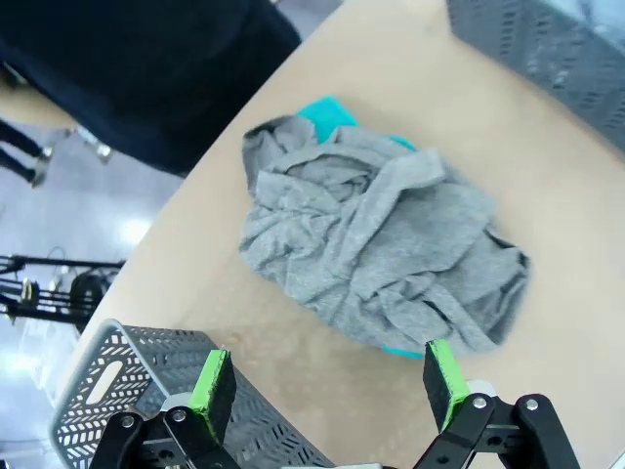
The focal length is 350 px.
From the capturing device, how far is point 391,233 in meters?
0.258

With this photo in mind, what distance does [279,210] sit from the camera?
0.307 m

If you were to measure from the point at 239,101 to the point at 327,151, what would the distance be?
264 millimetres

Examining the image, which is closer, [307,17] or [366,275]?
[366,275]

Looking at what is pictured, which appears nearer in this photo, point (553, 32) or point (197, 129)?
point (553, 32)

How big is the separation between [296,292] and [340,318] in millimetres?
42

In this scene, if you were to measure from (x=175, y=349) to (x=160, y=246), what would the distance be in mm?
161

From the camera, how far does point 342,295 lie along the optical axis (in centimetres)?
27.3

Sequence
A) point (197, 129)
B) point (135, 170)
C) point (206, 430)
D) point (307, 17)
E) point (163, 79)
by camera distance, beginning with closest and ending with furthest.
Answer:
1. point (206, 430)
2. point (163, 79)
3. point (197, 129)
4. point (307, 17)
5. point (135, 170)

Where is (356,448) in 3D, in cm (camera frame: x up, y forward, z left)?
(-20.5, 29.8, -4.3)

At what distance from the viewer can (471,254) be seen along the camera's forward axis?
254 mm

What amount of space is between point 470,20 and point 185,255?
1.346 feet

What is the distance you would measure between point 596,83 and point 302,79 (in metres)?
0.321

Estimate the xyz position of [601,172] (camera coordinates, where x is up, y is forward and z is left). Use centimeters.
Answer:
(6.4, 26.5, -28.9)

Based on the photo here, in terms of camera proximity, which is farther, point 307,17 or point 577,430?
point 307,17

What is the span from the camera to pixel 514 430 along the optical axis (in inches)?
3.11

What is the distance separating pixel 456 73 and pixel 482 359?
290mm

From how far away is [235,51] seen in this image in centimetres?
42.6

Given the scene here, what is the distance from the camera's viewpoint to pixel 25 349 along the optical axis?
1.632 metres

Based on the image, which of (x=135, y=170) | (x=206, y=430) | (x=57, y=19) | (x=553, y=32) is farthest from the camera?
(x=135, y=170)

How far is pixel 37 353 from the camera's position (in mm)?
1667

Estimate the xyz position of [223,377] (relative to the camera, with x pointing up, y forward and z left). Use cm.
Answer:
(-5.1, 11.9, 3.2)

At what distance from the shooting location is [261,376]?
343 millimetres
